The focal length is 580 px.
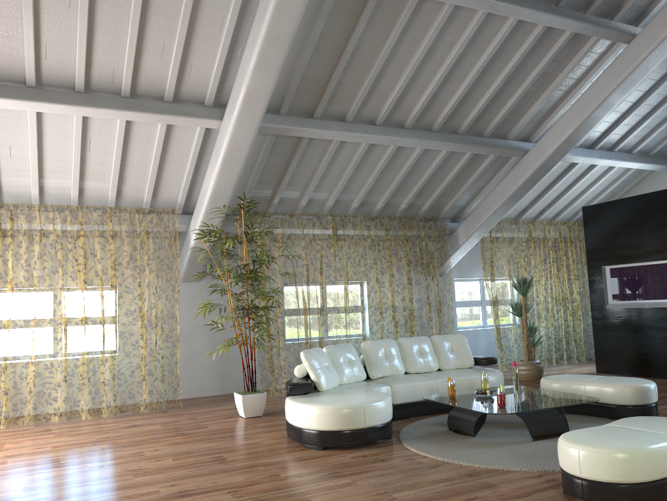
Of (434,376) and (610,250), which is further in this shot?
(610,250)

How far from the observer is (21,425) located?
12712mm

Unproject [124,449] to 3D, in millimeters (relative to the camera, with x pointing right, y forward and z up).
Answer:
(-1890, 5212, -1796)

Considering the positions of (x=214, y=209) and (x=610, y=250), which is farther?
(x=610, y=250)

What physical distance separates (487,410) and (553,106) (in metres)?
4.84

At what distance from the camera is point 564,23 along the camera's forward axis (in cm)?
621

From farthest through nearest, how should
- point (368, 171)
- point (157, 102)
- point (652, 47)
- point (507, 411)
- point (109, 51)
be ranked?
point (368, 171) > point (652, 47) > point (157, 102) > point (109, 51) > point (507, 411)

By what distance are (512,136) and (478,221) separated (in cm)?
151

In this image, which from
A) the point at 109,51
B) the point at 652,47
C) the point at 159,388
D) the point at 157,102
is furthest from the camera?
the point at 159,388

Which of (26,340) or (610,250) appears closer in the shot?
(610,250)

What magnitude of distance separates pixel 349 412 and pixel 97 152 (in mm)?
4130

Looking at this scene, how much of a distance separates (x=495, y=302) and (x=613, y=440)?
17.1m

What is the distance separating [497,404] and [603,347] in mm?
4946

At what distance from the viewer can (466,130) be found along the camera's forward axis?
7716 mm

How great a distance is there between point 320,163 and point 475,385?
11.2 ft

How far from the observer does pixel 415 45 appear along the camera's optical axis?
6.32 metres

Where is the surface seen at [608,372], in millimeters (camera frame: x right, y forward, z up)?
(4177, 8788, -1858)

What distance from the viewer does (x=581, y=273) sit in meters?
17.6

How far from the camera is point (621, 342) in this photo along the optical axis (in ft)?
28.2

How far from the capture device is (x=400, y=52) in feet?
20.9

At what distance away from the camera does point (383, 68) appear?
21.3 feet

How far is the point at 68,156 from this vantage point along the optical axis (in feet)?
21.4

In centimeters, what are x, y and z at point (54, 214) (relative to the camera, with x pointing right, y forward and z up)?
(-659, 1365, 85)
